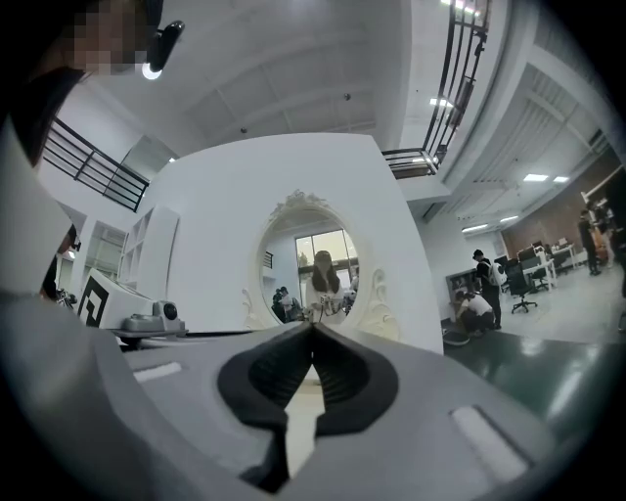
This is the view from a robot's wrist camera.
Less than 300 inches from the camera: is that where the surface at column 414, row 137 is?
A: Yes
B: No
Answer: A
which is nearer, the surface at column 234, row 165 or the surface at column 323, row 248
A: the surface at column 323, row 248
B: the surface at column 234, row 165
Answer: A
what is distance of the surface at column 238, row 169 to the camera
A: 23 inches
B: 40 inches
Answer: B
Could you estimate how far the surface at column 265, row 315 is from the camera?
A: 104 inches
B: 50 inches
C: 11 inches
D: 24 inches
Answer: D
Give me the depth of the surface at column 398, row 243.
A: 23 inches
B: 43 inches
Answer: A
